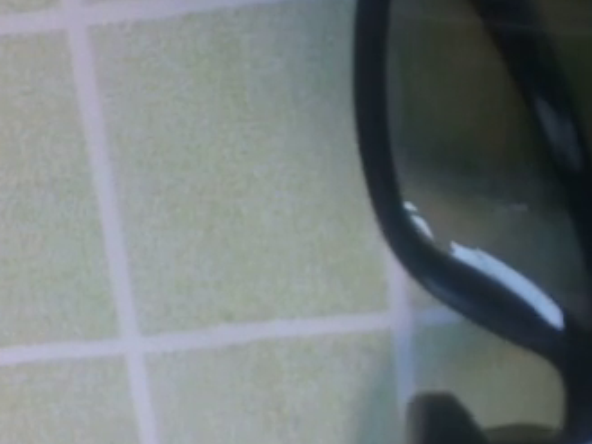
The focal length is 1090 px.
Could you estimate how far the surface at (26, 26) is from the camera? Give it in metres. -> approximately 0.159 m
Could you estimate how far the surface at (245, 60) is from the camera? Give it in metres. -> approximately 0.162 m
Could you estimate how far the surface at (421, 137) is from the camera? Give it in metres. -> approximately 0.159 m
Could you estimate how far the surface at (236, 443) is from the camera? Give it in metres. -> approximately 0.178 m
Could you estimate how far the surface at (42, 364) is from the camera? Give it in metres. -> approximately 0.173 m
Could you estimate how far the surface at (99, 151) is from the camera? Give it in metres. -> approximately 0.165 m
